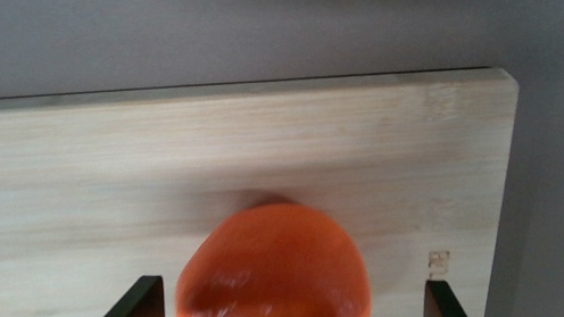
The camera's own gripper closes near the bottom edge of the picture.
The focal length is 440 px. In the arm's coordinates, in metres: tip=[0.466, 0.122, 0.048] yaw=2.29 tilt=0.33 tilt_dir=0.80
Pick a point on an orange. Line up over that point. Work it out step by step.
Orange: pixel (275, 300)
Where the gripper would land: (294, 304)
Offset right in the image: about -0.005 m
Offset up in the image: about 0.014 m
Image right, in the arm's axes = (cos(yaw), sin(yaw)) = (cos(2.29), sin(2.29)) = (-0.659, 0.752)
Image up, in the arm's axes = (-sin(yaw), cos(yaw)) = (-0.752, -0.659)
Move = offset right * image right + offset up * image up = -0.005 * (-0.659, 0.752) + 0.014 * (-0.752, -0.659) = (-0.007, -0.013) m
New position = tip + move = (0.466, 0.122) + (-0.007, -0.013) = (0.459, 0.109) m
Length of the move = sqrt((-0.007)^2 + (-0.013)^2) = 0.015 m
Lined up already (within 0.02 m)? 0.015 < 0.02, so yes
